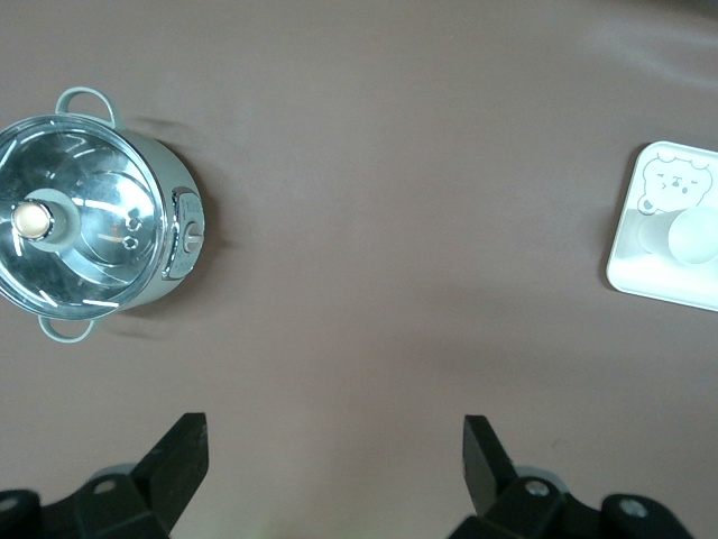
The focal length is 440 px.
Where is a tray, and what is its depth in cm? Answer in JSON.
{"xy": [656, 276], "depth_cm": 64.3}
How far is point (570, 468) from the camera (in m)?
0.685
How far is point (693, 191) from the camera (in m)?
0.627
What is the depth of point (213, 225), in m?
0.642
